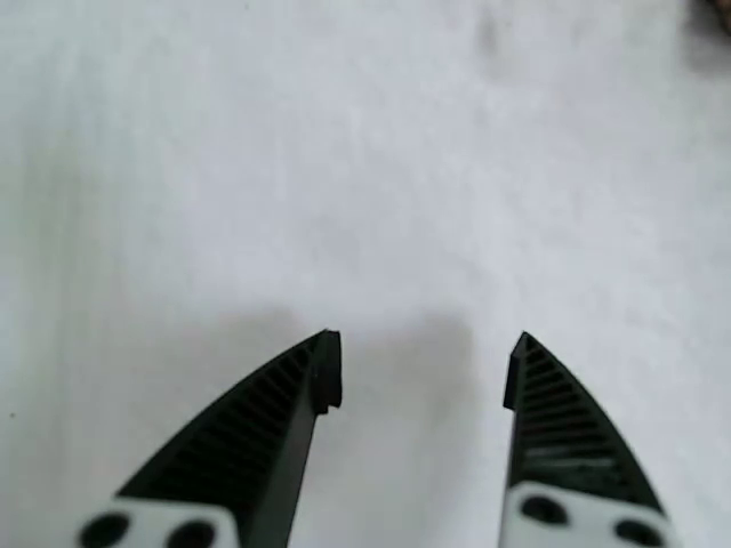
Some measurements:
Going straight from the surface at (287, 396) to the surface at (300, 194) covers 64 mm.
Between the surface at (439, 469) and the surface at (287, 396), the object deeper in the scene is the surface at (439, 469).
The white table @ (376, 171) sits 146 mm from the camera.
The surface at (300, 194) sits 148 mm from the camera.
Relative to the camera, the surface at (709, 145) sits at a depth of 139 mm.
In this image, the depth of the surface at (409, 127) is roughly 147 mm.
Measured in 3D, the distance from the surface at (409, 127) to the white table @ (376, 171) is 16 mm.
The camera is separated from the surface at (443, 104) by 147 mm.
